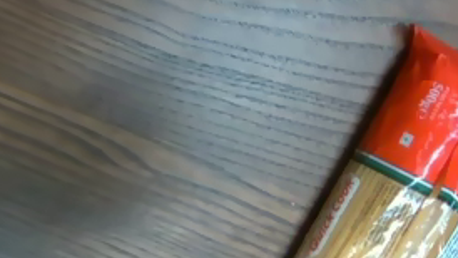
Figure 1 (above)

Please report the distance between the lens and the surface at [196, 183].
Approximately 10.6 inches
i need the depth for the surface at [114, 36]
Approximately 9.8 inches
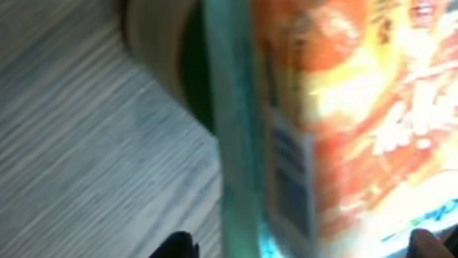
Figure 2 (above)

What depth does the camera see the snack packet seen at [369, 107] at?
Approximately 3.9 inches
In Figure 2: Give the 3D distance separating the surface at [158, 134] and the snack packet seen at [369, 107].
Approximately 5.8 inches
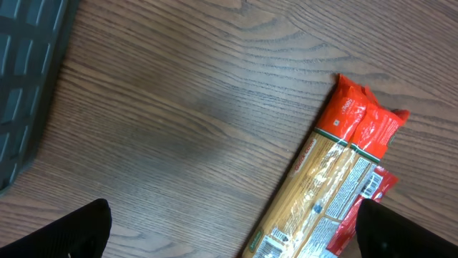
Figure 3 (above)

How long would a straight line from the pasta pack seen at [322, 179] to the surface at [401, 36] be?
Approximately 7.4 inches
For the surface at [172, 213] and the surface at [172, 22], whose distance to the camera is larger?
The surface at [172, 213]
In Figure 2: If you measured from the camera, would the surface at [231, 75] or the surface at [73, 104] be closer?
The surface at [231, 75]
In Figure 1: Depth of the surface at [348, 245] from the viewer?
Approximately 10.4 inches
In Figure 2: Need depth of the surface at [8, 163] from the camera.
Approximately 8.3 inches
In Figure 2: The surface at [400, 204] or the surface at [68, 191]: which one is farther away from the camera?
The surface at [68, 191]
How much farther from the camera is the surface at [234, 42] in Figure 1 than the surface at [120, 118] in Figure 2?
1.6 inches
